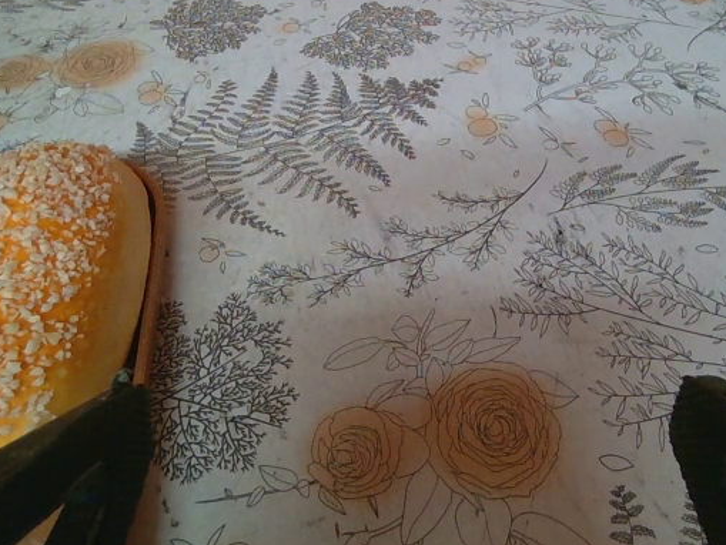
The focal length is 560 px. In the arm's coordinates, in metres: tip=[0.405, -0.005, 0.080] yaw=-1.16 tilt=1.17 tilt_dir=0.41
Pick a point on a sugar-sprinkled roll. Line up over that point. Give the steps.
Sugar-sprinkled roll: pixel (29, 283)
Spot straight below the gripper: (416, 510)
Offset right in the picture ≈ -0.095 m
Offset up in the picture ≈ 0.040 m
Picture right, in the arm's axes = (cos(yaw), sin(yaw)) = (cos(-1.16), sin(-1.16)) = (0.399, -0.917)
Picture up, in the arm's axes = (-sin(yaw), cos(yaw)) = (0.917, 0.399)
Move = offset right × picture right + offset up × picture up = -0.095 × (0.399, -0.917) + 0.040 × (0.917, 0.399) = (-0.001, 0.103) m
Goal = tip + move = (0.405, -0.005) + (-0.001, 0.103) = (0.404, 0.098) m
Length of the move = √((-0.001)² + 0.103²) = 0.103 m
Already lined up (within 0.02 m)? 0.103 ≥ 0.02, so no
